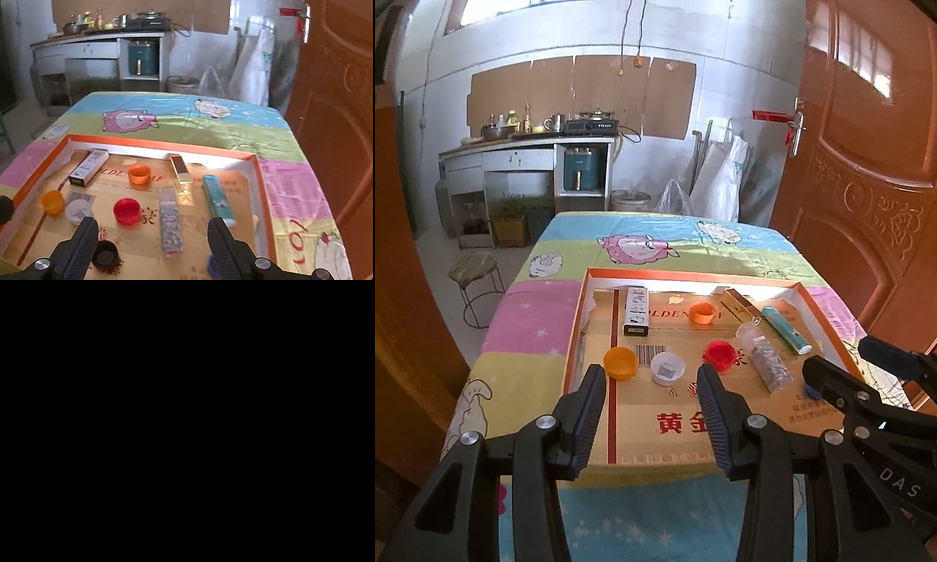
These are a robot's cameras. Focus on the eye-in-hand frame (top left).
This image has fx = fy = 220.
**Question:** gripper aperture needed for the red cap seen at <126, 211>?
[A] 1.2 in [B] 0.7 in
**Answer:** [A]

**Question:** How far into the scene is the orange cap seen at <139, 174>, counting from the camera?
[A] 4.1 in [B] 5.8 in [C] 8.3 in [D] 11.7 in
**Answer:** [D]

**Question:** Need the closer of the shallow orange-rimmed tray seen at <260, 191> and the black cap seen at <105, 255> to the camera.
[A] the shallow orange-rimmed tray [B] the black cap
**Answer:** [B]

